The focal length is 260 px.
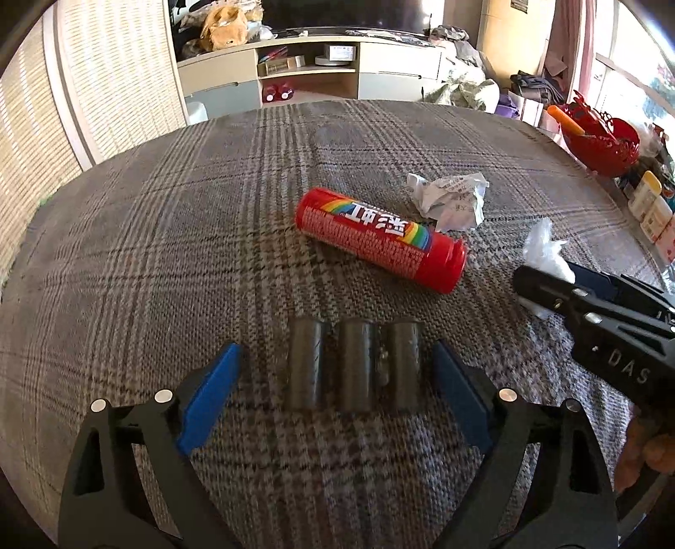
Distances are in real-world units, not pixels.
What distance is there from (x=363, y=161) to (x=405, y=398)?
0.618 ft

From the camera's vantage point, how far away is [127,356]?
0.11m

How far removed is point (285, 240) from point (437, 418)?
12.8 centimetres

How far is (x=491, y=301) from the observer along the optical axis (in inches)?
5.18

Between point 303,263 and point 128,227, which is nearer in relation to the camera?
point 303,263

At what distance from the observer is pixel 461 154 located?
0.769ft

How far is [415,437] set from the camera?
0.09 m

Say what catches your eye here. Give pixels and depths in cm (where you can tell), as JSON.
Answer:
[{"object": "red can", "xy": [379, 236], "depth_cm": 12.3}, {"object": "cabinet", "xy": [312, 71], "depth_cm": 102.9}, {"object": "crumpled paper ball", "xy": [451, 200], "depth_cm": 14.0}, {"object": "clear plastic bag", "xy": [544, 245]}, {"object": "red basket", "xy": [603, 139]}]

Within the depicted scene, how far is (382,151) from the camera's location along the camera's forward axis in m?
0.23

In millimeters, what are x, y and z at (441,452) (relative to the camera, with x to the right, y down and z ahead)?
(45, 78, 87)

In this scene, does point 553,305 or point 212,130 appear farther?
point 212,130

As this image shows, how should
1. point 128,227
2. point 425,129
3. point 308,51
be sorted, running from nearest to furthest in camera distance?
point 128,227
point 425,129
point 308,51

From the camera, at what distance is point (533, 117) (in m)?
1.07

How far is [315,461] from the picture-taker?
0.282 feet

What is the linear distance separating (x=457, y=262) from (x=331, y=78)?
150.0cm

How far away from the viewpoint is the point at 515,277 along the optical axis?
0.12m

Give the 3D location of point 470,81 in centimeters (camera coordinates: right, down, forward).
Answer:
(78.6, -113.5, 108.4)

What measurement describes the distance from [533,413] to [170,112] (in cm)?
100.1
